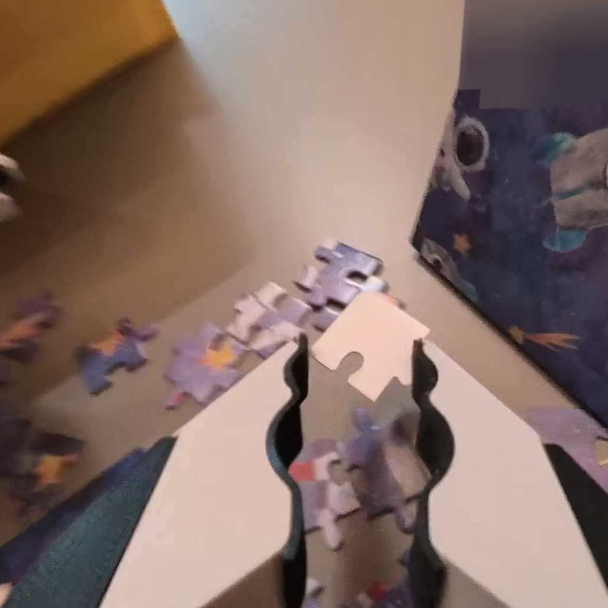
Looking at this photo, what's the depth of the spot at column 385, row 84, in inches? 10.5 inches
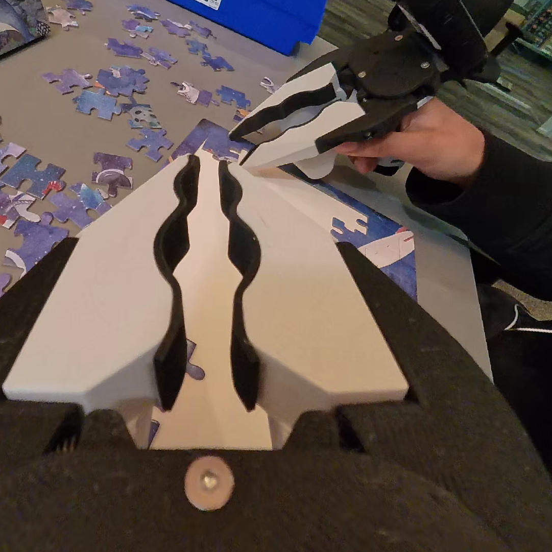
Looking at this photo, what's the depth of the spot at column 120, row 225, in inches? 3.7 inches
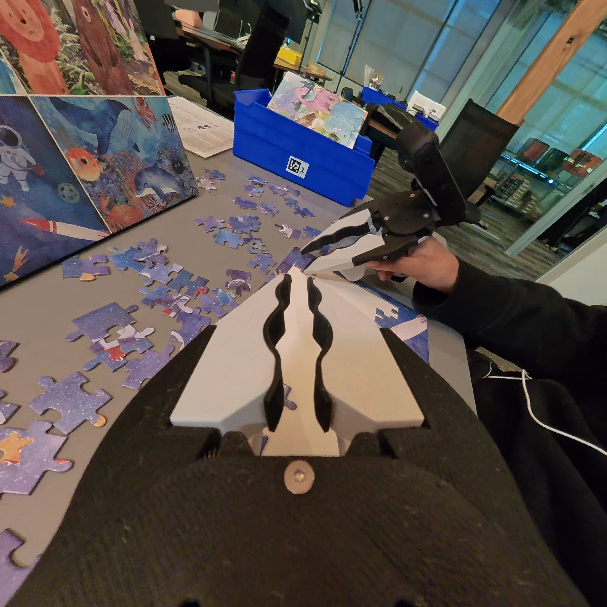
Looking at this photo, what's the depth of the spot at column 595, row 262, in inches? 87.6 inches
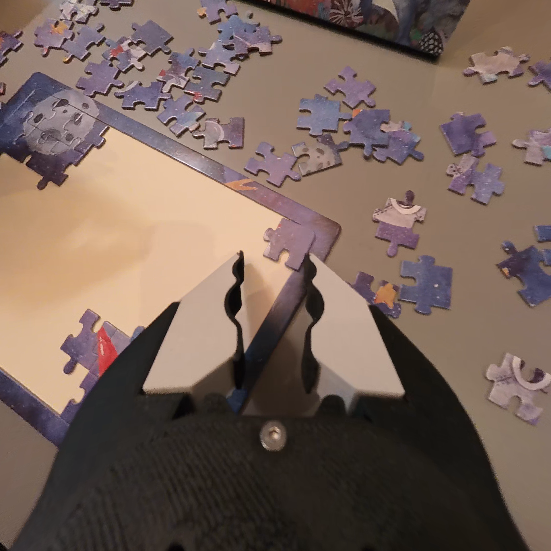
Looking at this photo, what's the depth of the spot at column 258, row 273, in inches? 6.3 inches
